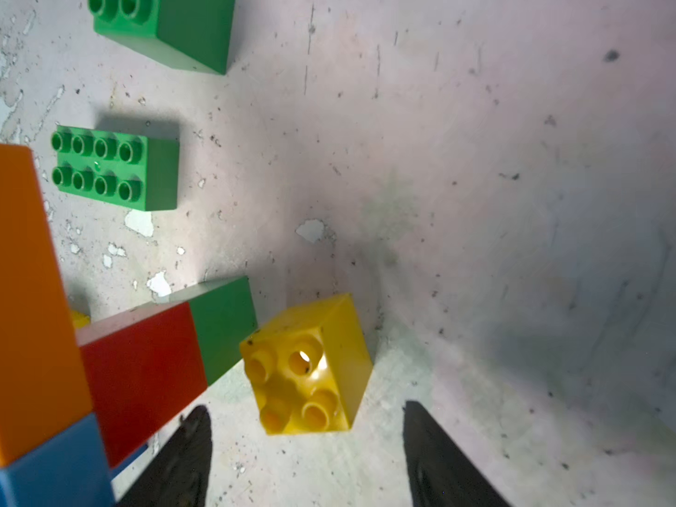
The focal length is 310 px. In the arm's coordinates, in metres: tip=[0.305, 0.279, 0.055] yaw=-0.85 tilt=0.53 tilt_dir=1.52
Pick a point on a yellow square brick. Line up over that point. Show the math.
Yellow square brick: pixel (307, 369)
Spot straight below the gripper: (306, 409)
Gap right in the image ≈ 0.000 m
Gap up in the image ≈ 0.012 m
Image right, in the arm's axes = (cos(yaw), sin(yaw)) = (cos(-0.85), sin(-0.85)) = (0.660, -0.751)
Image up, in the arm's axes = (-sin(yaw), cos(yaw)) = (0.751, 0.660)
Move = gap right × image right + gap up × image up = 0.000 × (0.660, -0.751) + 0.012 × (0.751, 0.660) = (0.009, 0.008) m
New position = tip + move = (0.305, 0.279) + (0.009, 0.008) = (0.314, 0.287) m
Length of the move = √(0.009² + 0.008²) = 0.012 m
Lined up before the move (within 0.02 m)? 0.012 < 0.02, so yes
